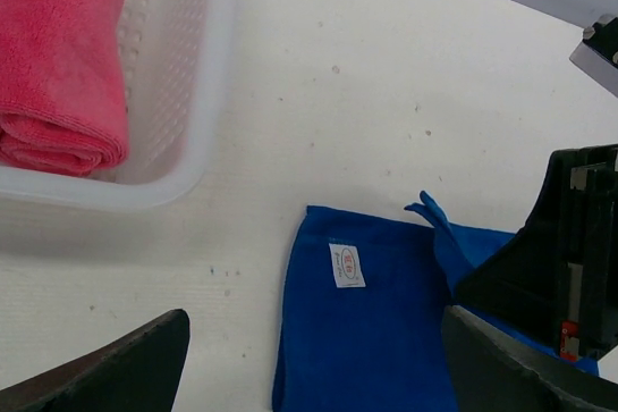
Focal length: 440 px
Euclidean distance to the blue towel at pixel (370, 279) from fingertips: 0.218 m
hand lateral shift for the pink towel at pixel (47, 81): Left 0.136 m
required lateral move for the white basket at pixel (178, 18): Left
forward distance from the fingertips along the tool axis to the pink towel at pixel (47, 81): 0.123 m
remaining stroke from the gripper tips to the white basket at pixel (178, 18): 0.226 m
